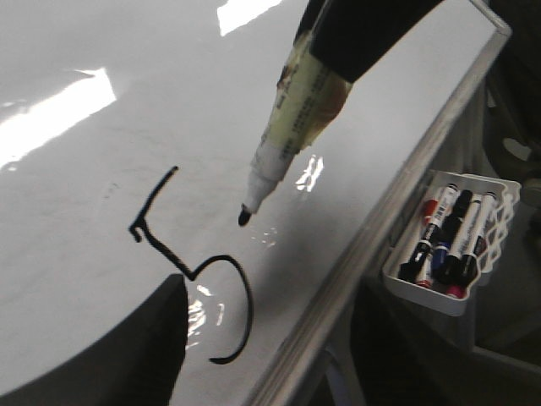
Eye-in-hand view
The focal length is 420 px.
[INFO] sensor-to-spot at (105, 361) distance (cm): 7
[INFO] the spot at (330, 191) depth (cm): 29
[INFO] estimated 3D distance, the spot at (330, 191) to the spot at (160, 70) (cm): 14
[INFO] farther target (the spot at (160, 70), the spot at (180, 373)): spot at (160, 70)
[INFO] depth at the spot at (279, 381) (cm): 22
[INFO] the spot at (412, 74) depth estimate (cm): 40
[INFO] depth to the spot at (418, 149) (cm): 36
